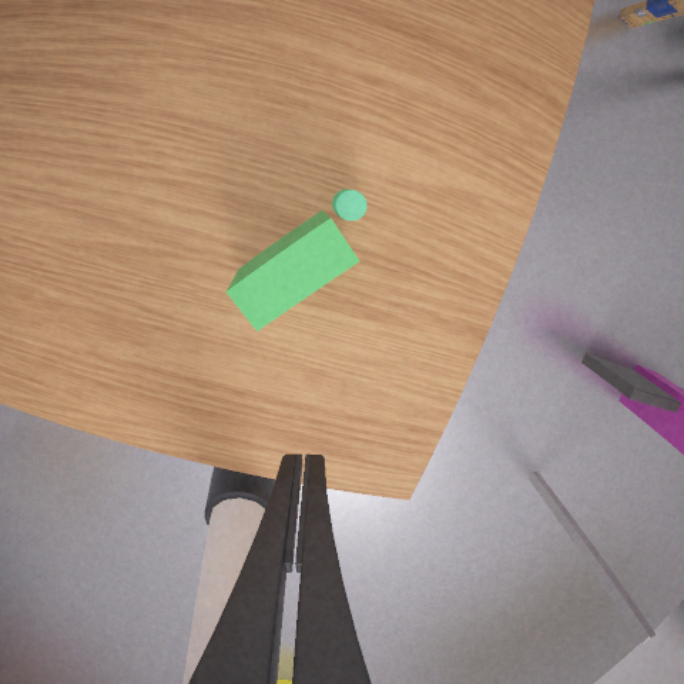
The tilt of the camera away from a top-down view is 23°.
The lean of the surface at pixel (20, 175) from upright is 90°.
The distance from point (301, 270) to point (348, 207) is 8 cm.
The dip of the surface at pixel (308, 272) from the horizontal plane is 0°.
